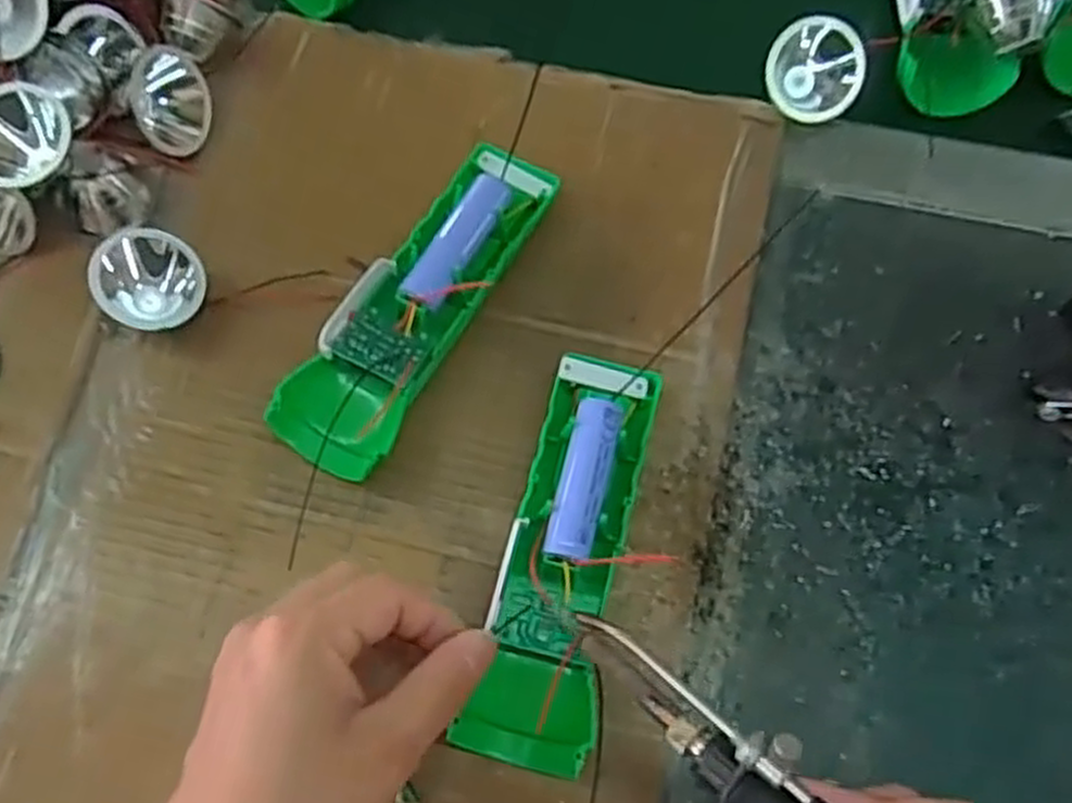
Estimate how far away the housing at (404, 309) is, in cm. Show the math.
Opposite edges: (524, 160), (304, 457)
Real size ~ 15.3 cm
Apparent size = sqrt((524 - 304)**2 + (457 - 160)**2) = 370 px
Focal length ~ 860 px
Distance from the camera = focal length * real size / apparent size = 860 * 15.3 / 370 = 35.6 cm
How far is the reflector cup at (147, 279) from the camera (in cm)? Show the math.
Opposite edges: (87, 279), (208, 279)
Real size ~ 5.0 cm
Apparent size = 208 - 87 = 121 px
Distance from the camera = focal length * real size / apparent size = 860 * 5.0 / 121 = 35.5 cm
